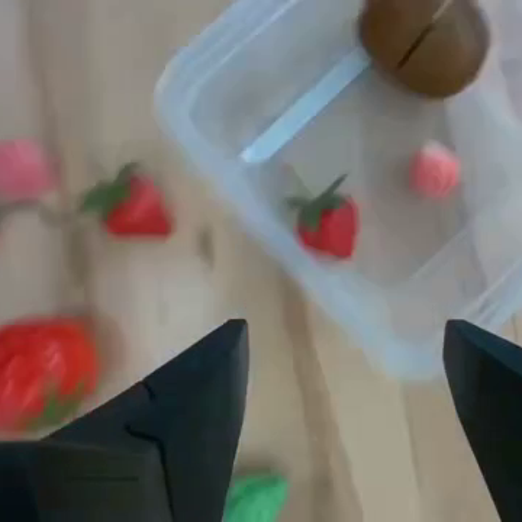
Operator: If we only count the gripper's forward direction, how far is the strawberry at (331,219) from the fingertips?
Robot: Only counting the approach direction, the strawberry at (331,219) is forward of the fingertip plane by 151 millimetres.
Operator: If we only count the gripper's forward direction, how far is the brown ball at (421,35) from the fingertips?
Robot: Only counting the approach direction, the brown ball at (421,35) is forward of the fingertip plane by 163 millimetres.
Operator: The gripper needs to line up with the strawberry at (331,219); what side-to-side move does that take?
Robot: To line the gripper up with the strawberry at (331,219), it needs to move 3 millimetres left.
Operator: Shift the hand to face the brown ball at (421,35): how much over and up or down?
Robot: The sideways and vertical offset from the gripper's axis to the brown ball at (421,35) is 41 millimetres right and 79 millimetres up.
